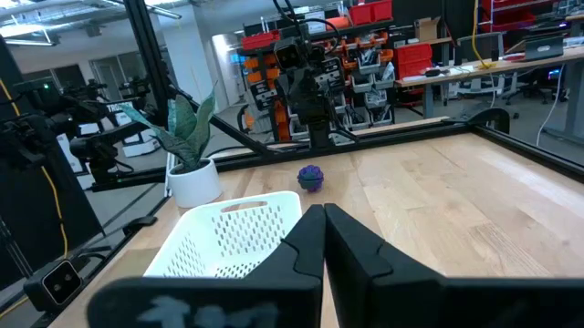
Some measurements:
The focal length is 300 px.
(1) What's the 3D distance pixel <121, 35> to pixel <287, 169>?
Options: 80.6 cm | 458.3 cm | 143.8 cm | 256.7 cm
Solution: 458.3 cm
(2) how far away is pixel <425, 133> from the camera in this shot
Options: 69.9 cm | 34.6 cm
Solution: 69.9 cm
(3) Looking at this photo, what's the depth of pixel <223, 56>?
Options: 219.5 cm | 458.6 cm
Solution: 458.6 cm
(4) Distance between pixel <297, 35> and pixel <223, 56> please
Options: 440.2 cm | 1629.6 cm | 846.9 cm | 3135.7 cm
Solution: 440.2 cm
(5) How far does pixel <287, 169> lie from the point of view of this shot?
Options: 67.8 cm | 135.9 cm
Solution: 67.8 cm
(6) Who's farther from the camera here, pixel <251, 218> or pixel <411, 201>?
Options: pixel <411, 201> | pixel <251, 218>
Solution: pixel <411, 201>
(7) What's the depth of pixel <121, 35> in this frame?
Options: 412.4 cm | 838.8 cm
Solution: 412.4 cm
